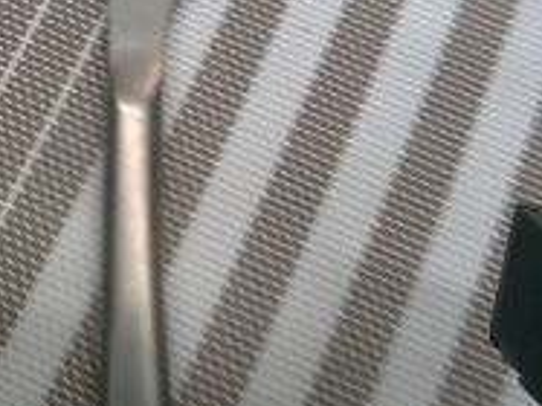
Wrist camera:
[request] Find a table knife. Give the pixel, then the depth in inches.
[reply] (137, 204), 4.8 inches
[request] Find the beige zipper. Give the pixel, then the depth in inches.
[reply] This image doesn't seem to have a beige zipper in it.
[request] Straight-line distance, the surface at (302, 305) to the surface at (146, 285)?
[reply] About 1.2 inches
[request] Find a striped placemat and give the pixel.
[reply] (424, 134)
